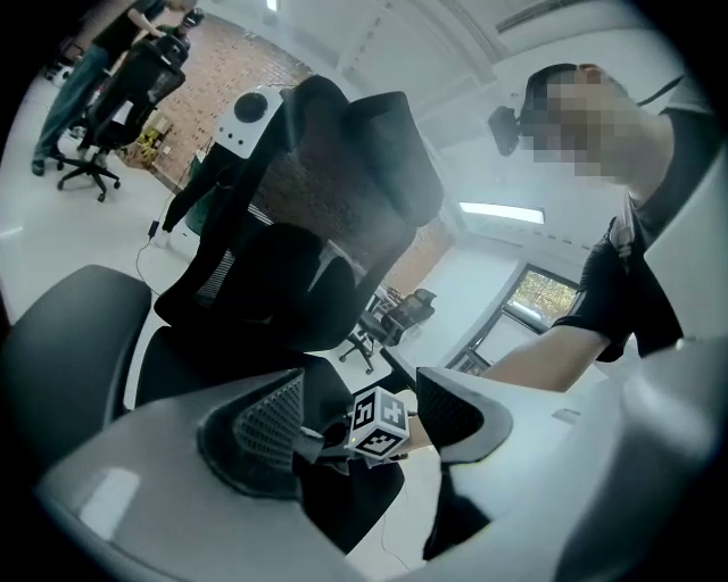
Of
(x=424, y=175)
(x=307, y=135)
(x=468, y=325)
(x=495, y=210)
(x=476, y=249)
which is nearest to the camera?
(x=307, y=135)

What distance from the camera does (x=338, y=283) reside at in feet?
1.41

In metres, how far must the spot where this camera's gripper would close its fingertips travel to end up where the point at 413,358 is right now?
2.76

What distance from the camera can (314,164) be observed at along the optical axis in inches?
10.66

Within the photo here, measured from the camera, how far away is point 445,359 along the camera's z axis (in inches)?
88.46

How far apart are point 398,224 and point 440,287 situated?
2711mm

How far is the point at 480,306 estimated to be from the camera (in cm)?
222.7

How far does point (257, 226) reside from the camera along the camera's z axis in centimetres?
25.4

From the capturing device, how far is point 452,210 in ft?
9.16

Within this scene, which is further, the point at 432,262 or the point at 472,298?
the point at 432,262

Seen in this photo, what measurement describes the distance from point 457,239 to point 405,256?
1.23 metres

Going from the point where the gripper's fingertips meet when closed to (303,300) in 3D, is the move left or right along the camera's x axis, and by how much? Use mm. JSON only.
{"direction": "left", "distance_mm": 153}

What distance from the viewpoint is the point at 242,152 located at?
706mm

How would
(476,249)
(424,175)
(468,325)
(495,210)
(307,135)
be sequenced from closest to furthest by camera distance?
(307,135) < (424,175) < (495,210) < (468,325) < (476,249)

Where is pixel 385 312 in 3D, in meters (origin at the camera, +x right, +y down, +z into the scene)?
(0.348, 0.402, 3.007)

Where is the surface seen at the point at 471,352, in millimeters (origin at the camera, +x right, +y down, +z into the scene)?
(1591, 956, 2256)

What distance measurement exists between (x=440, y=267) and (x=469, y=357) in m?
1.69

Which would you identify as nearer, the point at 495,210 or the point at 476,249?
the point at 495,210

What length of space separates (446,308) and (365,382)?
68.74 inches

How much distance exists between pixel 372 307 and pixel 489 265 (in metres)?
2.02

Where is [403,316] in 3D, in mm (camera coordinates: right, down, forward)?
(447, 322, 1988)

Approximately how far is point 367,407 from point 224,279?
0.33 meters

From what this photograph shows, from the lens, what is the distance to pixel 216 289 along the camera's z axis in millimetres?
256

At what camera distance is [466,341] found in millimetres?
2266

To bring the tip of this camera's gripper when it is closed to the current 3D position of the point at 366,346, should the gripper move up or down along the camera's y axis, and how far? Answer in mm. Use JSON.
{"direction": "down", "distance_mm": 648}

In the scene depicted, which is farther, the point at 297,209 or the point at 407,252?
the point at 407,252

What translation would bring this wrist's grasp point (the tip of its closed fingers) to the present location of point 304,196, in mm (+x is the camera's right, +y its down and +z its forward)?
(-122, -228, 178)
